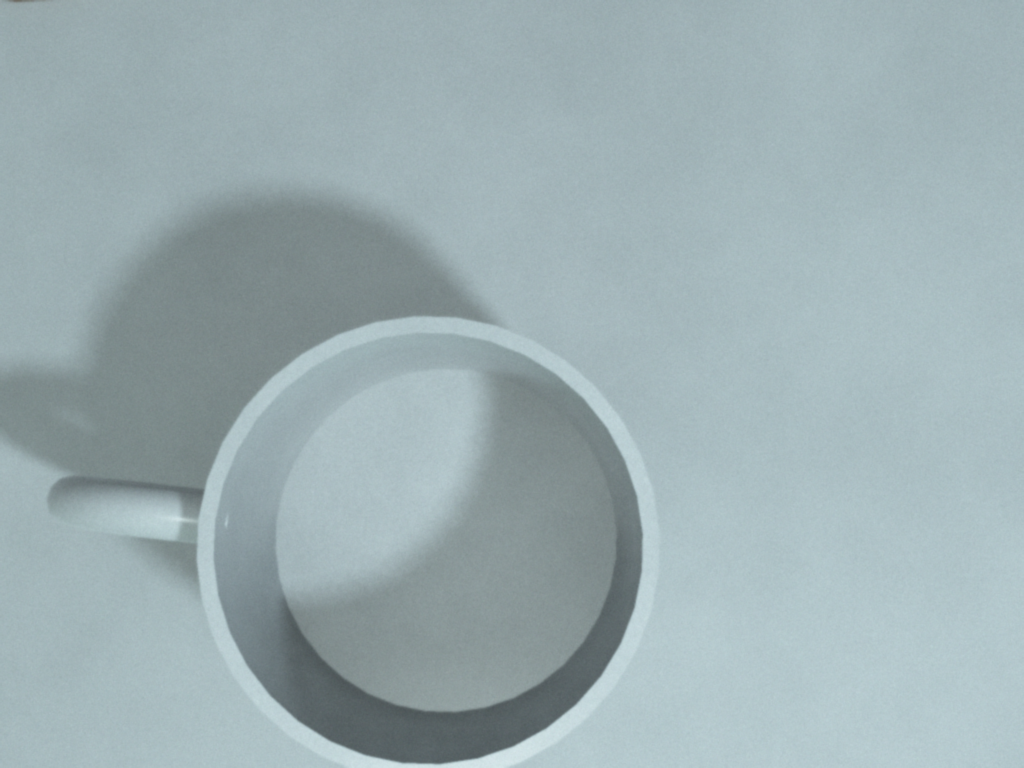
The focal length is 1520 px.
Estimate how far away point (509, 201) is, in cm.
35.4
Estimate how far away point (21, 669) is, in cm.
34.6
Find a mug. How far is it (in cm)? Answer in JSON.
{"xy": [414, 545], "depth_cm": 34.4}
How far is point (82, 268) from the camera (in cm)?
35.3
